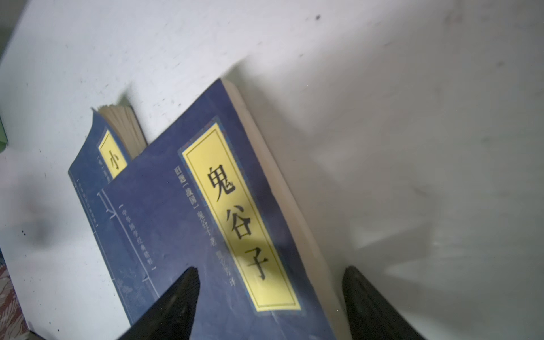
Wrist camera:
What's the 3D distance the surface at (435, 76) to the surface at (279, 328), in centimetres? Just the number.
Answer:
12.5
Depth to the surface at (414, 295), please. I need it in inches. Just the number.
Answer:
3.4
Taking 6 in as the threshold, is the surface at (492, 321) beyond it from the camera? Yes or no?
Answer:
No
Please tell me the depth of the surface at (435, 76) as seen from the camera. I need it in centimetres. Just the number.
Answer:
7.1
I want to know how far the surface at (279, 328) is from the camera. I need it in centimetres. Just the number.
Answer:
9.8
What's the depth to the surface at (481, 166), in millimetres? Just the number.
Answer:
70
